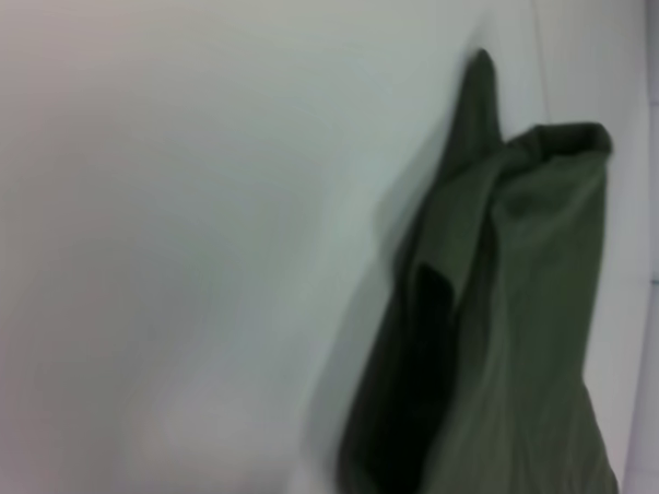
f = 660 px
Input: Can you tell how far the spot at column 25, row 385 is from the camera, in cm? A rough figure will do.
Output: 11cm.
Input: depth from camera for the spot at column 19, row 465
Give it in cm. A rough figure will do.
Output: Estimated at 11cm.
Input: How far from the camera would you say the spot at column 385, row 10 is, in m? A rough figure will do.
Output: About 0.23m from the camera.
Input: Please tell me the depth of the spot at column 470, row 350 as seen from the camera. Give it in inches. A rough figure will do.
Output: It's 9in away.
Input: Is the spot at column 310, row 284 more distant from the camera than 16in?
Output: no
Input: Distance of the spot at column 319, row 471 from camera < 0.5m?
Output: yes
